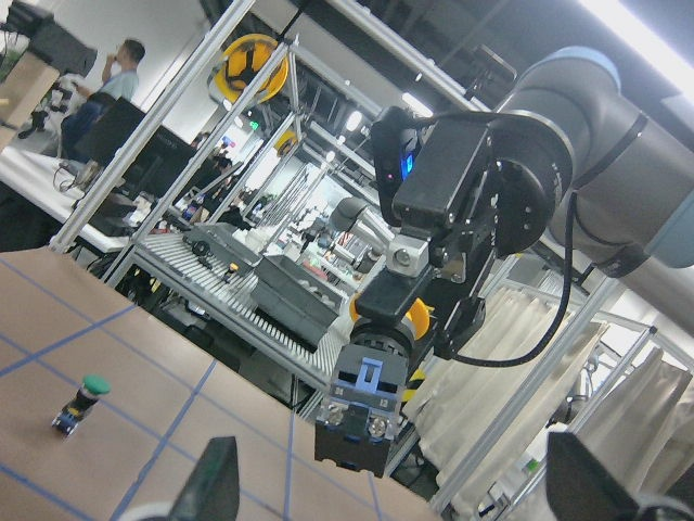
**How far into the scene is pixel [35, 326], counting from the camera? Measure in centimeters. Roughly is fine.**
85 cm

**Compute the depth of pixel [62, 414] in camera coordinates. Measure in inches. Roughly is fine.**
26 in

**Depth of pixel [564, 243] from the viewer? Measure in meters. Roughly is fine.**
0.51 m

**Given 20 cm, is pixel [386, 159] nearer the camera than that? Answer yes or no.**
no

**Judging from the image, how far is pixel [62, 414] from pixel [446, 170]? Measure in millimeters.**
632 mm

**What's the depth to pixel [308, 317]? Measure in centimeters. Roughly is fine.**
208 cm

